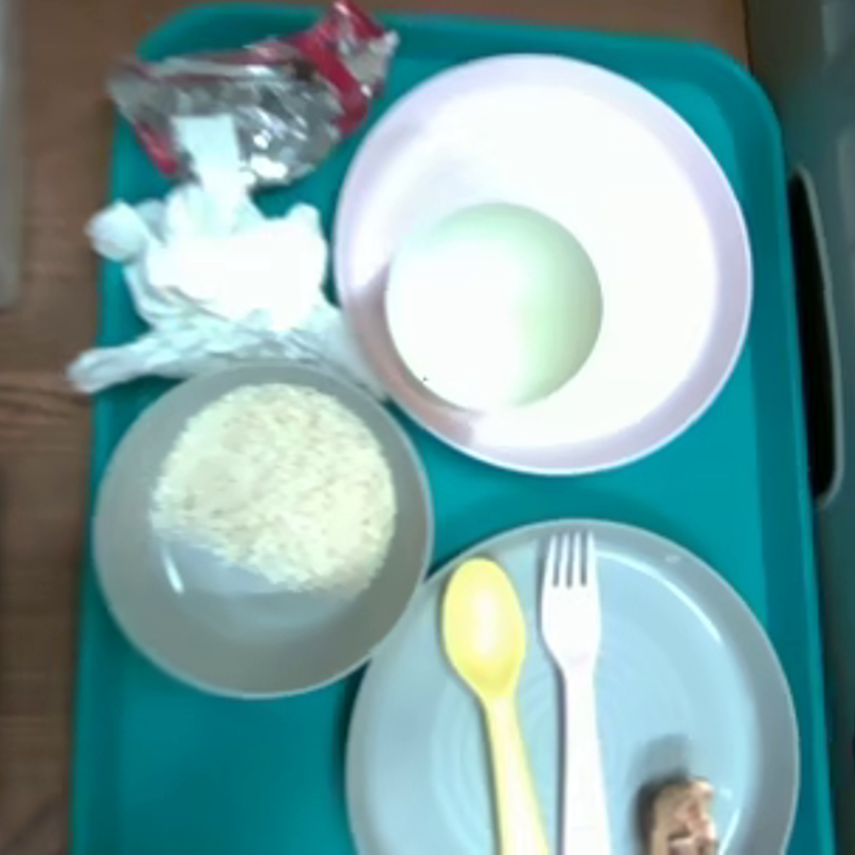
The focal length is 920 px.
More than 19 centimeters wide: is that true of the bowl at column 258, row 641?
No

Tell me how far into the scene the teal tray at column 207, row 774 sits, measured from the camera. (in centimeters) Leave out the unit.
35.6

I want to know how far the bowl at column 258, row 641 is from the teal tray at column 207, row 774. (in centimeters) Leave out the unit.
5.7

